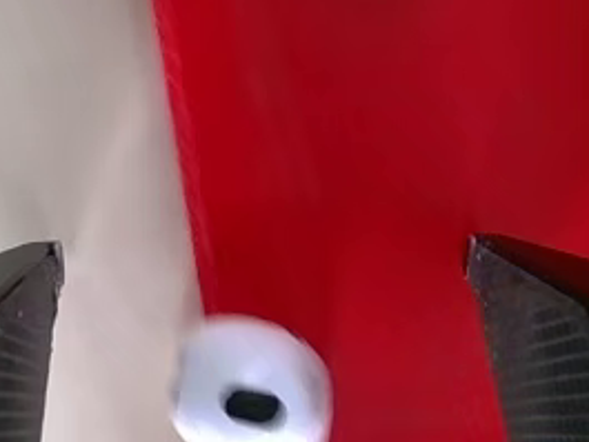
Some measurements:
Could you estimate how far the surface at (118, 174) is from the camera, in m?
0.109 meters
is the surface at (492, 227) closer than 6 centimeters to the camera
Nope
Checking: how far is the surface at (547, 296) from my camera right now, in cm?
8.3 centimeters
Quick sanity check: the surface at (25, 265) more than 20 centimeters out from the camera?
Nope
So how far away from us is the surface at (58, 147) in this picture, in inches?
4.3 inches
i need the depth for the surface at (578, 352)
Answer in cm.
7.6 centimeters
